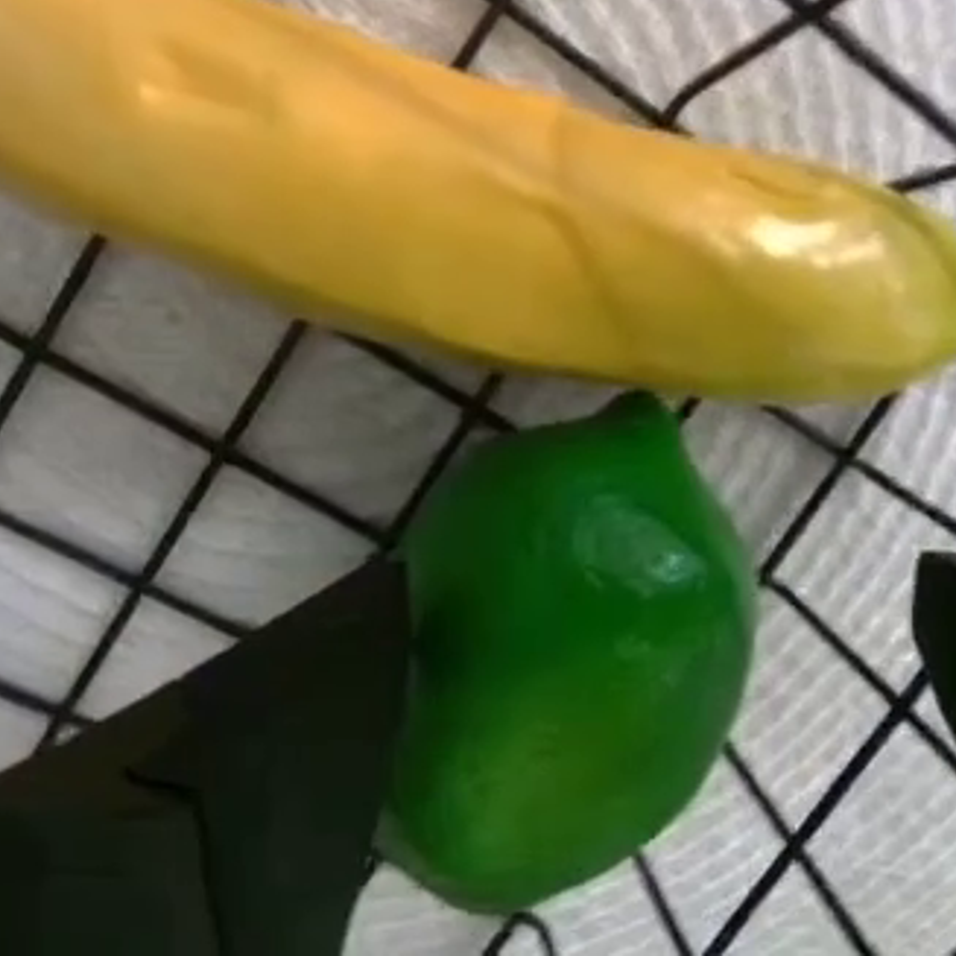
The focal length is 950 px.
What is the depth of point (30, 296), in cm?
13.1
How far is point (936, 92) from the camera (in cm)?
14.6
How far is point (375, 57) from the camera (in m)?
0.094
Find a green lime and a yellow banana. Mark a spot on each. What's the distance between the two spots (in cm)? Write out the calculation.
Green lime: pixel (568, 647), depth ≈ 10.5 cm
Yellow banana: pixel (358, 153), depth ≈ 9.2 cm
Gap in the image plane ≈ 5.5 cm
Depth gap = 10.5 - 9.2 = 1.3 cm
Total distance = sqrt(gap in the image plane^2 + depth gap^2) = sqrt(5.5^2 + 1.3^2) = 5.7 cm
